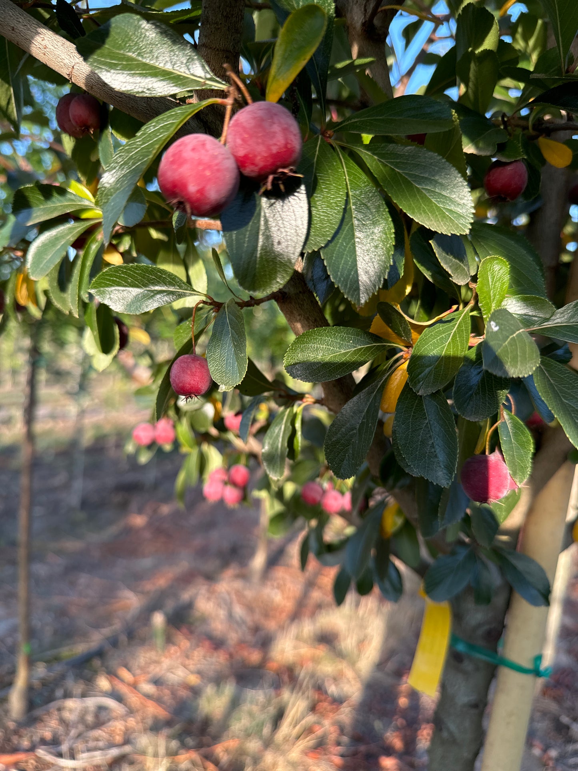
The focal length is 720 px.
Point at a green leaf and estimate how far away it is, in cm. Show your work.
Position in the image: (361, 237)
Edge pixels: (359, 304), (361, 169)
Size in the image = √((361 - 359)² + (304 - 169)²) = 135 px
Actual size ≈ 3.7 cm
Depth = focal length · actual size / size in the image = 720 · 3.7 / 135 = 19.7 cm
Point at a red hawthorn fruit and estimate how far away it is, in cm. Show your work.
Position in the image: (198, 176)
Edge pixels: (175, 142), (222, 211)
Size in the image = √((222 - 175)² + (211 - 142)²) = 83 px
Actual size ≈ 2.0 cm
Depth = focal length · actual size / size in the image = 720 · 2.0 / 83 = 17.3 cm
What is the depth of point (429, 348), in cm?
20.8
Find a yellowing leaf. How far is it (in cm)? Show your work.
Position in the image: (394, 388)
Edge pixels: (384, 411), (407, 359)
Size in the image = √((407 - 384)² + (411 - 359)²) = 57 px
Actual size ≈ 1.9 cm
Depth = focal length · actual size / size in the image = 720 · 1.9 / 57 = 24.0 cm
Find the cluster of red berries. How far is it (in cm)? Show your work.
Position in the image: (221, 165)
Edge pixels: (163, 194), (297, 123)
Size in the image = √((297 - 163)² + (194 - 123)²) = 152 px
Actual size ≈ 3.7 cm
Depth = focal length · actual size / size in the image = 720 · 3.7 / 152 = 17.5 cm
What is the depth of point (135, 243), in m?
0.33
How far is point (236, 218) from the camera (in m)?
0.19
